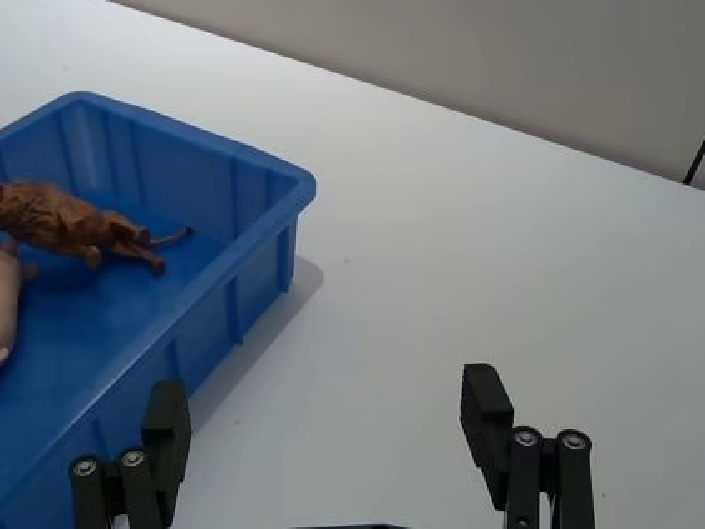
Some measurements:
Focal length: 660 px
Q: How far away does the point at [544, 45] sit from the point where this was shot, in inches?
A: 19.8 in
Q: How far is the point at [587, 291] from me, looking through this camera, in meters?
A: 0.407 m
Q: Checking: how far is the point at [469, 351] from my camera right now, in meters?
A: 0.363 m
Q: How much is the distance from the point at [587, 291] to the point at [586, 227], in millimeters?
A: 66 mm
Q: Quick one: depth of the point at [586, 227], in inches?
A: 17.9 in
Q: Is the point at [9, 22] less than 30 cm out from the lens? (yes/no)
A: no
